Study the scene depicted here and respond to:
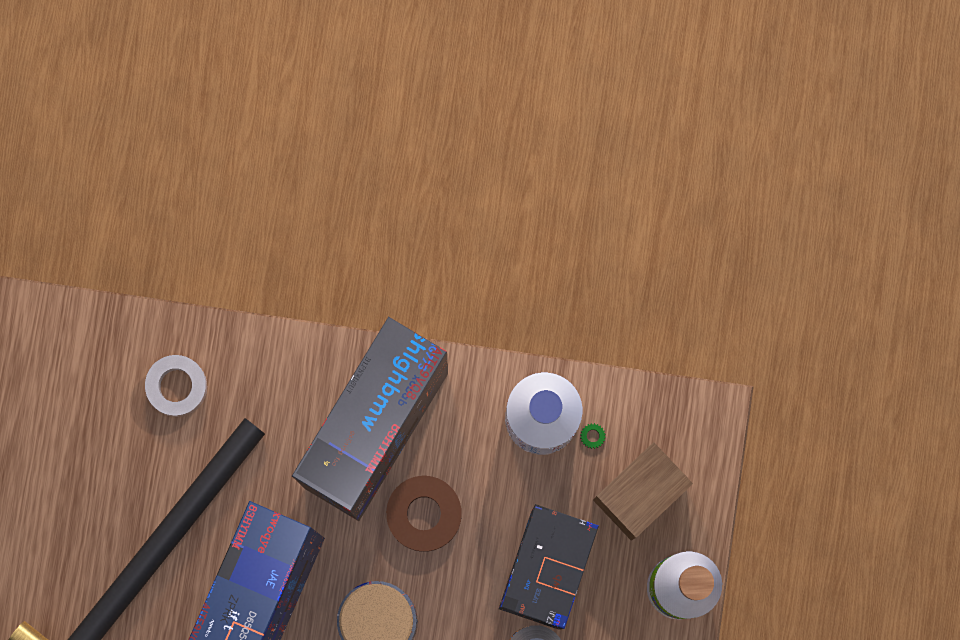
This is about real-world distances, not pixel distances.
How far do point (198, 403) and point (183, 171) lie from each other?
31.83 inches

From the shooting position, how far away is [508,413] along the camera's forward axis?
2809mm

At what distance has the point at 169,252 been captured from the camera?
3.65 meters

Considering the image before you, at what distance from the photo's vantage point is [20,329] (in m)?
2.92

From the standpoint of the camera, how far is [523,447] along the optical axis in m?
2.88

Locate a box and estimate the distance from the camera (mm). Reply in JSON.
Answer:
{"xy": [548, 567], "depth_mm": 2729}

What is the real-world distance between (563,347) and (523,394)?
840mm

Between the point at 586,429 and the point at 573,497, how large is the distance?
0.216 ft

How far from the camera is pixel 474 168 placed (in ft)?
12.00

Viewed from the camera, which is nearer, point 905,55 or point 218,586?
point 218,586

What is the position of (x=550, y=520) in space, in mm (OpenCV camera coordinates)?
(63, 179, 2734)

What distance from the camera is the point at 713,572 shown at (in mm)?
2742

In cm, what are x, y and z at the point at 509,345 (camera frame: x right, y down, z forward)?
(3.5, 3.0, 363.6)

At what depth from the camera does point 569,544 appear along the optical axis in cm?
273.2

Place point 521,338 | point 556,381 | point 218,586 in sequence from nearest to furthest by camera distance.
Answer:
point 218,586 < point 556,381 < point 521,338

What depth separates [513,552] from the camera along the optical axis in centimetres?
290.0

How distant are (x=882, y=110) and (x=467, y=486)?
997mm

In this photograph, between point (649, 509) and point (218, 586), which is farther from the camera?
point (649, 509)

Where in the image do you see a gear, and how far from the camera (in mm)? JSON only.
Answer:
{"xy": [587, 441], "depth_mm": 2903}
